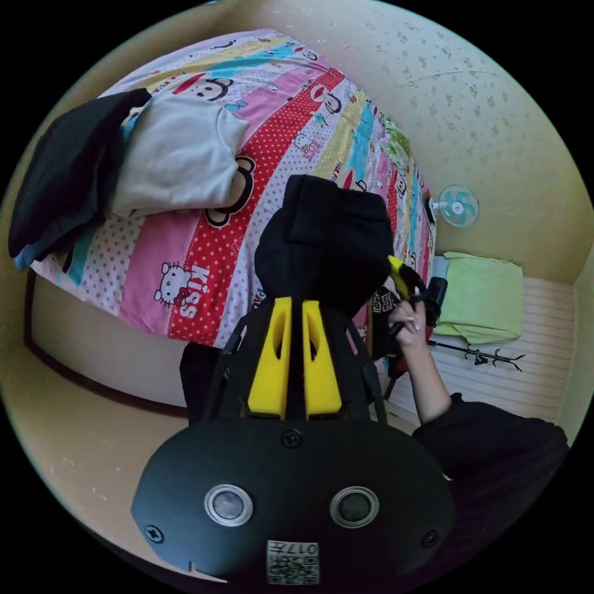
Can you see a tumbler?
No.
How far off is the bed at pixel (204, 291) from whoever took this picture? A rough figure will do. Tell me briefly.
It's roughly 33 cm from the lens.
